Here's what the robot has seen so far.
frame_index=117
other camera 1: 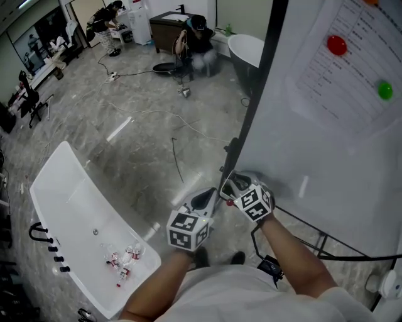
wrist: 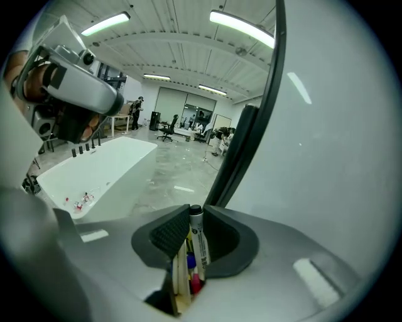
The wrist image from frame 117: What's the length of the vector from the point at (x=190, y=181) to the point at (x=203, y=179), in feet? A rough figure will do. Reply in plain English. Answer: Measured in 3D, the distance from the point at (x=190, y=181) to the point at (x=203, y=179) is 1 ft.
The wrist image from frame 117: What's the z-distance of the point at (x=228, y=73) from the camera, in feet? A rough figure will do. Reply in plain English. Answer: The camera sees the point at (x=228, y=73) at a depth of 8 ft.
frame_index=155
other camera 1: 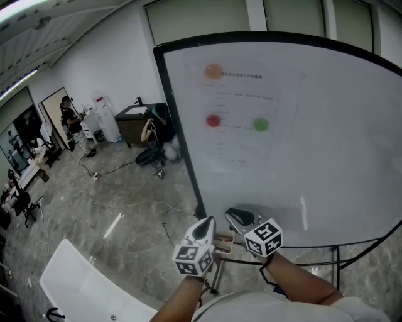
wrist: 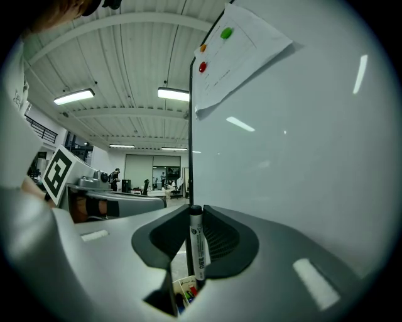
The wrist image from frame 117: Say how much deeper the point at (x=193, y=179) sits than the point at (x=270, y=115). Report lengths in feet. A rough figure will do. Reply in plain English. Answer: Measured from the camera, the point at (x=193, y=179) sits behind the point at (x=270, y=115) by 6 ft.
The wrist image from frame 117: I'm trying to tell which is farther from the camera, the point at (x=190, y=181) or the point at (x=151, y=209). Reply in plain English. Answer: Looking at the point at (x=190, y=181) and the point at (x=151, y=209), the one further back is the point at (x=190, y=181).
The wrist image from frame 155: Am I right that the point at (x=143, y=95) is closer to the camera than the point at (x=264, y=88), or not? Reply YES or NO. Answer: NO
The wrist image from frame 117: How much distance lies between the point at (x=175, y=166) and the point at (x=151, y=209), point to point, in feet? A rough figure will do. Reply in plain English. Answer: The straight-line distance between the point at (x=175, y=166) and the point at (x=151, y=209) is 4 ft.
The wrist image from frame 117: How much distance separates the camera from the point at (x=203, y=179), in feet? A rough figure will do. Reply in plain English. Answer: Seen from the camera, the point at (x=203, y=179) lies at a depth of 7 ft.
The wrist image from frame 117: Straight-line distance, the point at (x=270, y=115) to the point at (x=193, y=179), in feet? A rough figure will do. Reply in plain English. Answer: As the crow flies, the point at (x=270, y=115) to the point at (x=193, y=179) is 7 ft.
